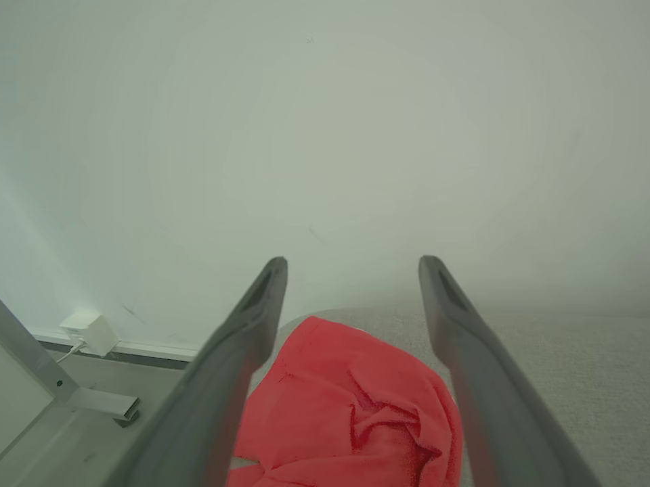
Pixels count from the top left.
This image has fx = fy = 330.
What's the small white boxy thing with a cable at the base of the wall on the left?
It looks like a wall-mounted power outlet box with a white cable coming from it.
Please estimate how far the garment near 349,406 lies from the wall near 349,136. Report lengths in millimeters. Reply in plain English.
Measured in 3D, the distance from the garment near 349,406 to the wall near 349,136 is 293 mm.
Please report how much more distance separates the camera from the point at 311,121 than from the garment near 349,406. Report lengths in millimeters. Reply in plain English.
Along the optical axis, the point at 311,121 is offset behind the garment near 349,406 by 166 mm.
Let me check the distance from the point at 457,38 to the point at 134,143. Report lengths in millimeters. Reply in plain English.
A straight line from the point at 457,38 to the point at 134,143 would be 443 mm long.
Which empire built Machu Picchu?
The Inca Empire built Machu Picchu in the 15th century.
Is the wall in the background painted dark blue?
No, the wall is a pale whitish grey.
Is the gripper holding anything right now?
Nothing, the jaws are open.
What's the distance between the point at 401,276 and the point at 311,121, in millimeters? Reply in plain English.
Straight-line distance, the point at 401,276 to the point at 311,121: 235 mm.
